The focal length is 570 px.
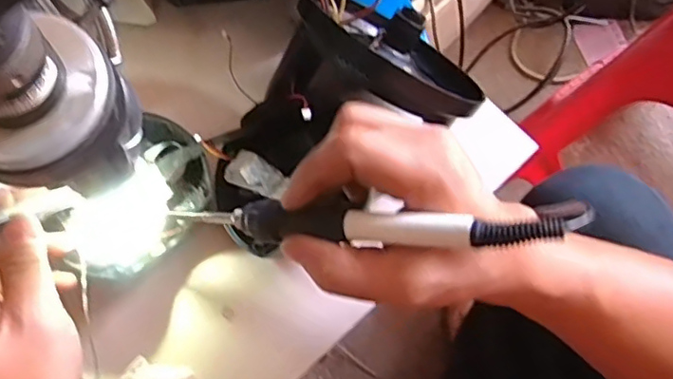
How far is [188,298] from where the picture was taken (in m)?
0.38

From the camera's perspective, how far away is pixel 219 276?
0.38 metres

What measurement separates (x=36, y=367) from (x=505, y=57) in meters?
0.86

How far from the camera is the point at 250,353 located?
0.37m

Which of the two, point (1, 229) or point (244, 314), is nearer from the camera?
point (1, 229)

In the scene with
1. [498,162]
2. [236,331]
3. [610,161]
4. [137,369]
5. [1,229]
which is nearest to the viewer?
[1,229]

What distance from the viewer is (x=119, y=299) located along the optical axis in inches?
14.14

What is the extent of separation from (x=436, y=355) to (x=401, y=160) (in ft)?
2.05

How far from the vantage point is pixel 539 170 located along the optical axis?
0.78 m

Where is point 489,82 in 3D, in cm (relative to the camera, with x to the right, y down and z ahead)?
(24.9, -17.7, 95.2)

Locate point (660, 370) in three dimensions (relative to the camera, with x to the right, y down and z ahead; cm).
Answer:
(17.9, 10.0, 33.5)

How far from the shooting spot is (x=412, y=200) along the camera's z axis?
9.96 inches

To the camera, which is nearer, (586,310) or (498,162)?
(586,310)

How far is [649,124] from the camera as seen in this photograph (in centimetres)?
94.2

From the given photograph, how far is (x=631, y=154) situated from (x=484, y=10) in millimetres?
329

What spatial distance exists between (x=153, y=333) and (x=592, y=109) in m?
0.54

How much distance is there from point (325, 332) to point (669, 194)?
0.75 metres

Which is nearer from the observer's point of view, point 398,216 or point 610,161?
point 398,216

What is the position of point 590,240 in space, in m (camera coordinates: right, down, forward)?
(0.144, 0.029, 0.338)

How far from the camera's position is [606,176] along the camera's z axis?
1.410ft

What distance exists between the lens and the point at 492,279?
0.27m

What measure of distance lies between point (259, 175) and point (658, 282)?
0.24 meters

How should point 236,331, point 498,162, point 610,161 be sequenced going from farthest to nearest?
point 610,161 → point 498,162 → point 236,331
